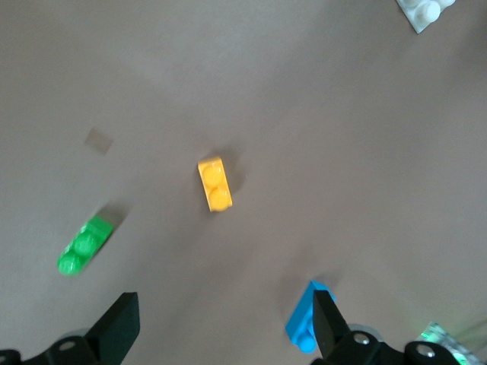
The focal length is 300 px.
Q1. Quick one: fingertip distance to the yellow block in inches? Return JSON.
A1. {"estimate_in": 8.7}

